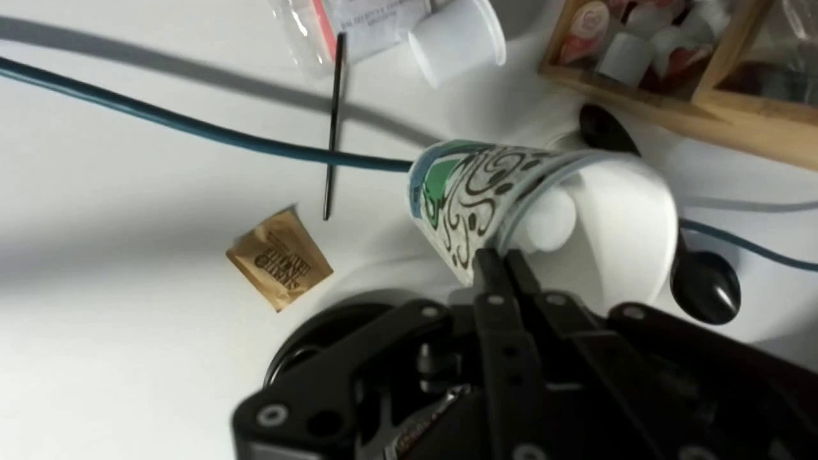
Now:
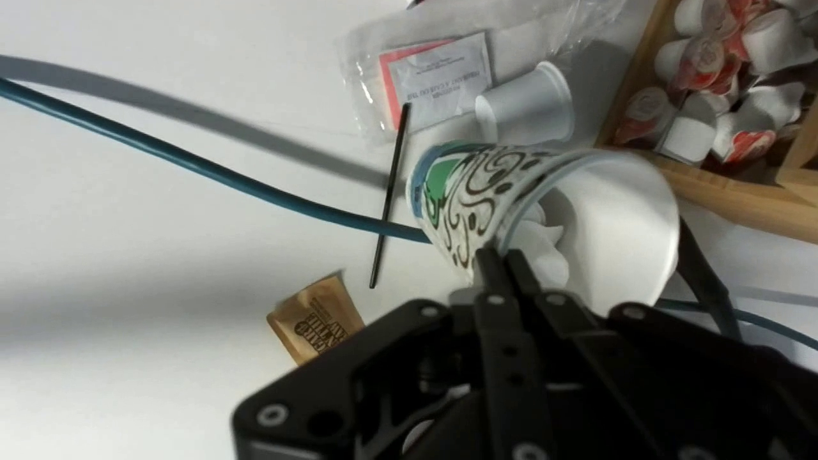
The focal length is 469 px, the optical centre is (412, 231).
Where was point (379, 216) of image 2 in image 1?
[326, 144]
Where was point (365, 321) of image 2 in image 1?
[323, 249]
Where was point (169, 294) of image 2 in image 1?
[127, 236]
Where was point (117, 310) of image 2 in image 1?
[79, 253]
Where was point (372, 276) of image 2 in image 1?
[325, 208]
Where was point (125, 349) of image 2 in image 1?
[93, 289]
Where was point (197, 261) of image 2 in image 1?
[150, 203]
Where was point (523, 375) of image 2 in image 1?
on the gripper
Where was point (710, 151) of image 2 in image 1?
[649, 67]
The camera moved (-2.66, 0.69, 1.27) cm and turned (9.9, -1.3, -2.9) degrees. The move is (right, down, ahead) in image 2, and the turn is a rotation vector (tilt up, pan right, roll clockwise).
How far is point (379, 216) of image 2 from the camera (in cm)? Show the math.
Same point in image 1: (326, 144)
Lens distortion: small
With the camera's turn undone = (326, 144) rotated by (-9.9, 1.3, 2.9) degrees = (341, 222)
Disparity in x = 341 − 379 = -38 px
Pixels from centre = 341 − 412 = -71 px
Depth = (focal length × move right − pixels from centre × move ahead) ÷ disparity = (469 × (-2.66) − (-71) × 1.27) ÷ (-38) = (-1247.54 − (-90.17)) ÷ (-38) = -1157.37 ÷ (-38) = 30.5 cm
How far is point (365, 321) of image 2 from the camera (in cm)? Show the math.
Same point in image 1: (323, 249)
Lens distortion: small
With the camera's turn undone = (323, 249) rotated by (-9.9, 1.3, 2.9) degrees = (329, 327)
Disparity in x = 329 − 365 = -36 px
Pixels from centre = 329 − 412 = -83 px
Depth = (focal length × move right − pixels from centre × move ahead) ÷ disparity = (469 × (-2.66) − (-83) × 1.27) ÷ (-36) = (-1247.54 − (-105.41)) ÷ (-36) = -1142.13 ÷ (-36) = 31.7 cm
